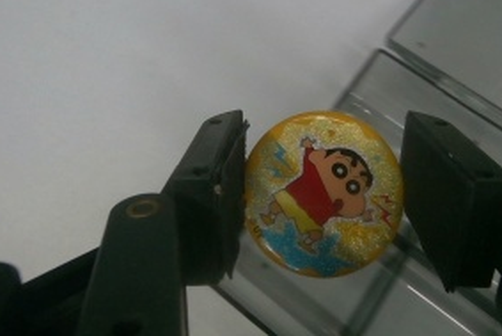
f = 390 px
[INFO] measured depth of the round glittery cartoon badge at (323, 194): 85 mm.
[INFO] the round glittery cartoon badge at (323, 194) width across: 35 mm.
